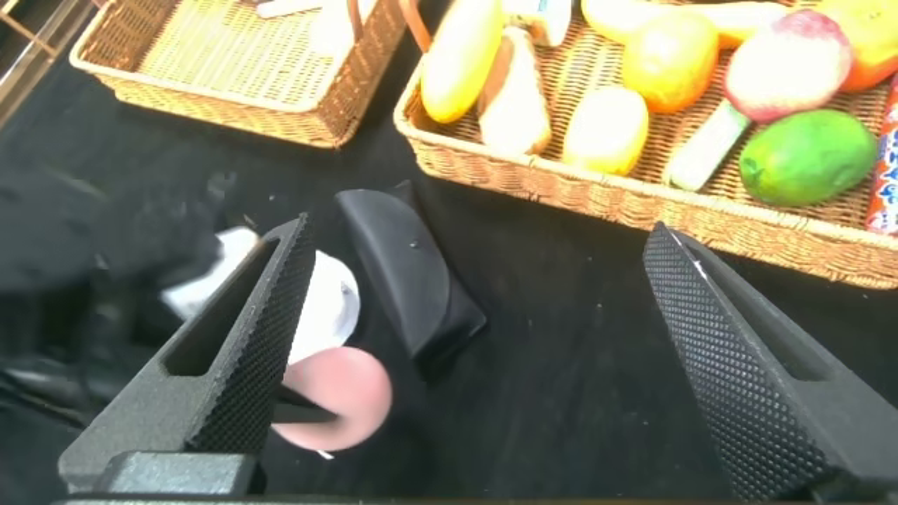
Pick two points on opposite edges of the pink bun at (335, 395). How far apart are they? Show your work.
True size ~ 6.9 cm
Edge pixels: (323, 449), (347, 347)
Size in the image = sqrt((347 - 323)**2 + (449 - 347)**2) = 105 px
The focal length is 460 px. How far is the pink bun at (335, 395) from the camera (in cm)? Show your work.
Distance from the camera = focal length * true size / size in the image = 460 * 6.9 / 105 = 30.2 cm
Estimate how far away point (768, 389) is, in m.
0.080
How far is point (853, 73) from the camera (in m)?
0.338
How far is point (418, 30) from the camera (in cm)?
39.7
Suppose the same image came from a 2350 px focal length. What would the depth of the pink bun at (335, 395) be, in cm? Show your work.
Distance from the camera = focal length * true size / size in the image = 2350 * 6.9 / 105 = 154.4 cm
